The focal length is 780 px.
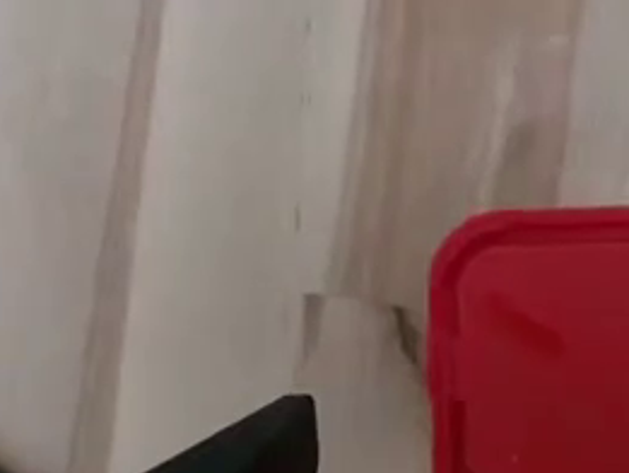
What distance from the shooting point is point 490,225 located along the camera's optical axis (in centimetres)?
10.9

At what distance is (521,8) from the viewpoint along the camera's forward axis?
0.186m

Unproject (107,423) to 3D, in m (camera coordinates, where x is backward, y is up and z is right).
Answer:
(-0.212, -0.048, -0.051)

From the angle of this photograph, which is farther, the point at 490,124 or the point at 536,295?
the point at 490,124

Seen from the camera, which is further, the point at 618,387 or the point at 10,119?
the point at 10,119

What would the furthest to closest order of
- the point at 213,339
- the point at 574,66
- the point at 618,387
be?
the point at 213,339, the point at 574,66, the point at 618,387

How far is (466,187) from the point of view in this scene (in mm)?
188

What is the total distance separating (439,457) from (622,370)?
2.9 cm

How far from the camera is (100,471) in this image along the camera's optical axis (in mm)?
212

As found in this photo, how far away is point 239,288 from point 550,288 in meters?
0.111

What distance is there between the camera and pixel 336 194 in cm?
19.7

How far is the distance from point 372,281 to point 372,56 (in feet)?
0.179

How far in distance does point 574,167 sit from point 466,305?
0.089 metres

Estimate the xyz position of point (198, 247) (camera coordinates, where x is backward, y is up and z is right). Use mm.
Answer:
(-206, -3, -27)

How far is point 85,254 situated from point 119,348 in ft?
0.083

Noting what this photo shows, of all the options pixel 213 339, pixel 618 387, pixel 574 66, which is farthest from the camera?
pixel 213 339

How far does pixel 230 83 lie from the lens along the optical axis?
0.671 ft

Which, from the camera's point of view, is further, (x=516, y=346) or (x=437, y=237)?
(x=437, y=237)

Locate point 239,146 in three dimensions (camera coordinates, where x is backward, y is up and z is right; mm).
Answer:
(-204, 22, -17)

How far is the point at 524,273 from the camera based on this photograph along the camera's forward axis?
0.105 metres

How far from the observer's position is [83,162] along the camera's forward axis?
214 millimetres

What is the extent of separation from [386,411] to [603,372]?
0.096 m

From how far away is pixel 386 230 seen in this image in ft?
0.634
